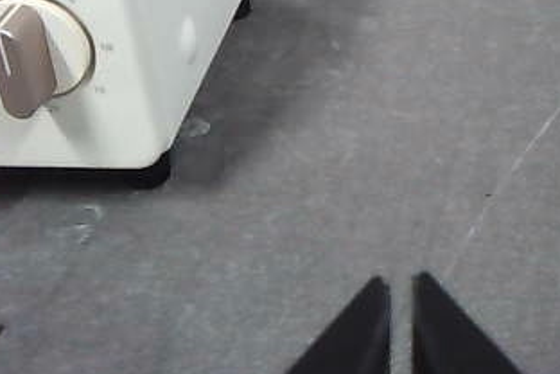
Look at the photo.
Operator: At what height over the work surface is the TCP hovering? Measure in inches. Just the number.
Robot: 4.5
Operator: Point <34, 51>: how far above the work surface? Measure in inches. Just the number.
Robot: 3.3
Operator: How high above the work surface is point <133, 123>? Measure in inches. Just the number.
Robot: 1.8
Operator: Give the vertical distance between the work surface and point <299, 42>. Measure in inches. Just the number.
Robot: 0.0
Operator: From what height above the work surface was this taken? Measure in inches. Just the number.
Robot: 8.2
